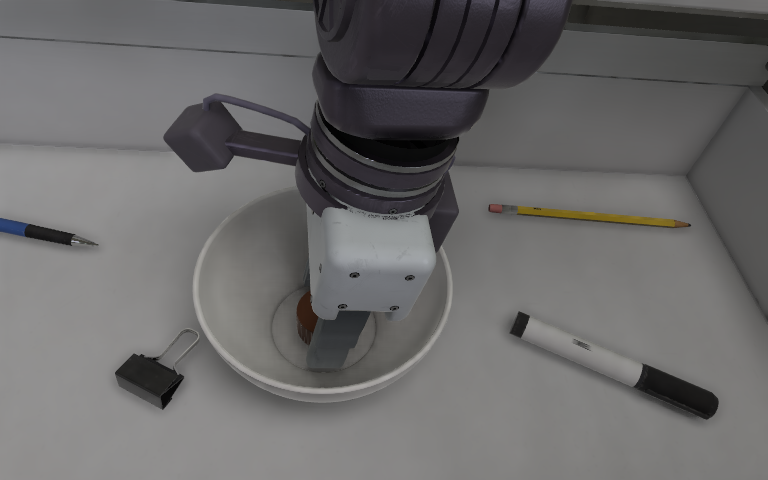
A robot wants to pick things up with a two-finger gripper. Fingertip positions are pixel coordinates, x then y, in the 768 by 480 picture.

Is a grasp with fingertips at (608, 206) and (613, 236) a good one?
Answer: Yes

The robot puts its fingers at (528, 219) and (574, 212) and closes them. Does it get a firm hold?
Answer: No

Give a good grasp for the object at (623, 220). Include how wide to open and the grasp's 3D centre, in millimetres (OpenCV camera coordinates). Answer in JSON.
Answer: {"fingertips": [[587, 199], [602, 241]], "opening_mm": 48, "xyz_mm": [178, -17, 471]}

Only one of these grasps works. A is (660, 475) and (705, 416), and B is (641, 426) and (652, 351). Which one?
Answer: B

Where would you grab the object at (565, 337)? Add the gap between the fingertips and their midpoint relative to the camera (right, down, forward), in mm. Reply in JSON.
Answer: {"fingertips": [[600, 390], [611, 347]], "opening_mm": 37, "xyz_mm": [150, 87, 377]}

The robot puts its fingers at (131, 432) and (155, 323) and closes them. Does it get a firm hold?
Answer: Yes

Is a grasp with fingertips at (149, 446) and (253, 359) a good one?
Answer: No

